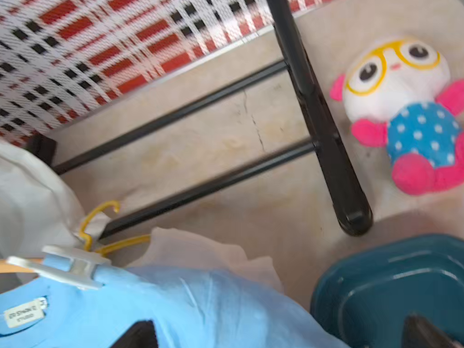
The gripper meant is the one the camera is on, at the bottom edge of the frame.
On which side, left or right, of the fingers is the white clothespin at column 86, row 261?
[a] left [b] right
a

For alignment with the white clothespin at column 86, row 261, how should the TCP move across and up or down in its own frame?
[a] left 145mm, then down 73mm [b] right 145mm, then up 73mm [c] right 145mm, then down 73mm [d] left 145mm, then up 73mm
a

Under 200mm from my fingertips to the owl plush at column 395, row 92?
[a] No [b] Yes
a

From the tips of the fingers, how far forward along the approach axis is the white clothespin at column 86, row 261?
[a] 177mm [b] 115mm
b

